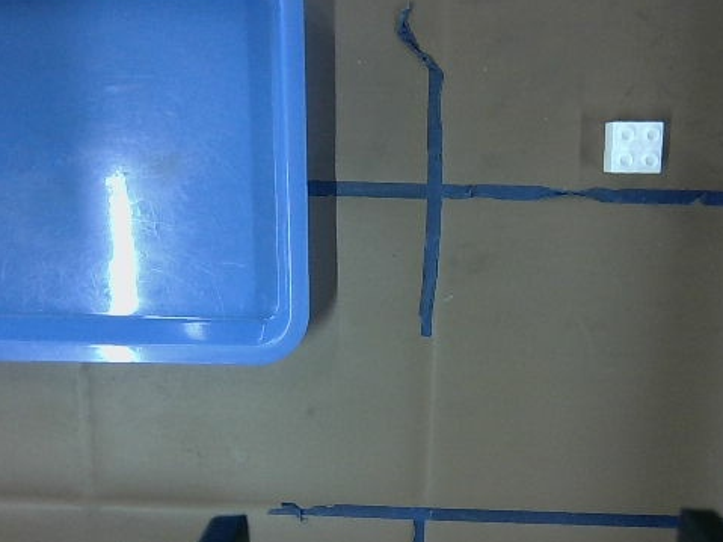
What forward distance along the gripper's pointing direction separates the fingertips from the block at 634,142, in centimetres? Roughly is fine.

approx. 30 cm

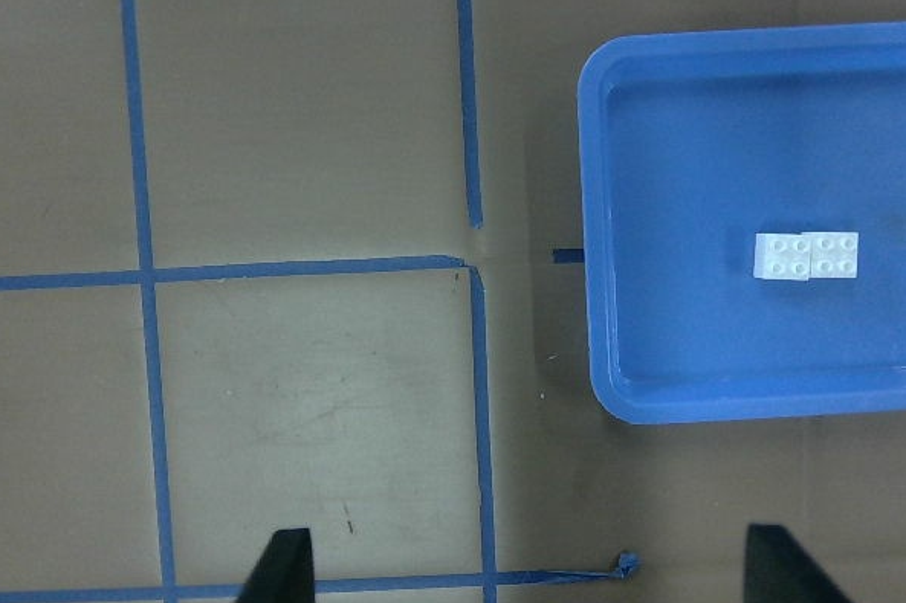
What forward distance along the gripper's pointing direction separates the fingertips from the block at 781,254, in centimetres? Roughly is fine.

approx. 34 cm

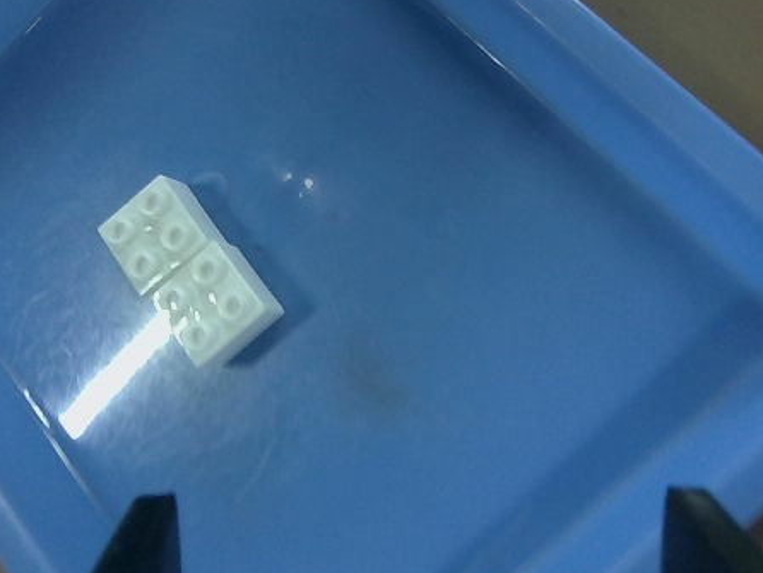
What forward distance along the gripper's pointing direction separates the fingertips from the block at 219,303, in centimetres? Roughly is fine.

approx. 11 cm

